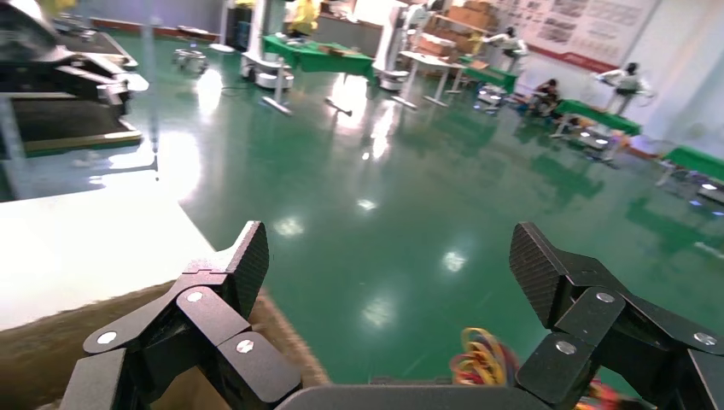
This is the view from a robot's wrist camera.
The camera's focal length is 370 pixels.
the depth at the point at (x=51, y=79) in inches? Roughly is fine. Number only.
13
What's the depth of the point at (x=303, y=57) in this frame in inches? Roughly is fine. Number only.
119
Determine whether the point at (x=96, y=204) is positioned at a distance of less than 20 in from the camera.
no
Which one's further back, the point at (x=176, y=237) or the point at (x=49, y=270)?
point at (x=176, y=237)
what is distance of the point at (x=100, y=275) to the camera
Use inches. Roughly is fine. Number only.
31
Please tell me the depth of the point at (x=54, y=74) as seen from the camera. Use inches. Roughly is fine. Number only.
13
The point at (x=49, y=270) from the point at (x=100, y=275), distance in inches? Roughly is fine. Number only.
4
